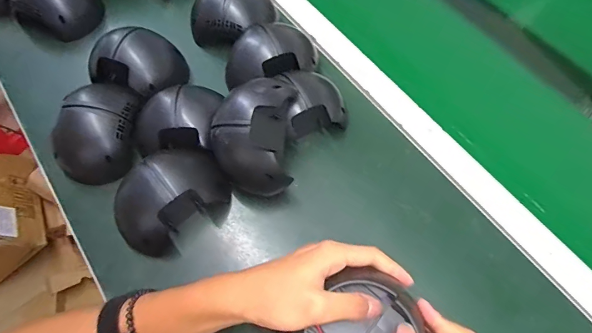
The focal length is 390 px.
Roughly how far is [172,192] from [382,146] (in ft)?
0.864

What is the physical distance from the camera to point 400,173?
0.483m

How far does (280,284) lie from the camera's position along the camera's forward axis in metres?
0.324

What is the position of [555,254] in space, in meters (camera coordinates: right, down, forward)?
(0.290, 0.099, 0.435)

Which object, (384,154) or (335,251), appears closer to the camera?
(335,251)

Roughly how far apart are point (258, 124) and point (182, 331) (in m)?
0.206

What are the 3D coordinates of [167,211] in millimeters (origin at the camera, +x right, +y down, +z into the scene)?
(-135, 48, 410)

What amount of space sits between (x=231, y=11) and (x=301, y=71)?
0.134 meters

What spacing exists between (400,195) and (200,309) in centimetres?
26.9

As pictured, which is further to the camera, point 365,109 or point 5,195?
point 5,195

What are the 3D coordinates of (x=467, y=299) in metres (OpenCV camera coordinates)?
(0.189, 0.147, 0.428)

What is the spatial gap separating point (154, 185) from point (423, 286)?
321 mm

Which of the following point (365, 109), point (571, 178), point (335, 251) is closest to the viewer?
point (335, 251)

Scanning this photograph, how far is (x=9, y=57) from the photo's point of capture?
22.57 inches

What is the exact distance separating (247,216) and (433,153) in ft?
0.806

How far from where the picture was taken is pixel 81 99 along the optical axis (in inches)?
18.39

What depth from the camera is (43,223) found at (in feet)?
3.413

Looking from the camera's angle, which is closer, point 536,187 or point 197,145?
point 197,145

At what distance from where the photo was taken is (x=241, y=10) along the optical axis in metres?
0.549

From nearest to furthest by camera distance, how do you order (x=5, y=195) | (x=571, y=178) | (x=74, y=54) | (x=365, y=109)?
(x=365, y=109) < (x=74, y=54) < (x=571, y=178) < (x=5, y=195)

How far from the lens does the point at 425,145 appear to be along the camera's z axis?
497 millimetres

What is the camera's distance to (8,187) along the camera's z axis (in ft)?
3.477

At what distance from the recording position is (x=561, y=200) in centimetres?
89.2
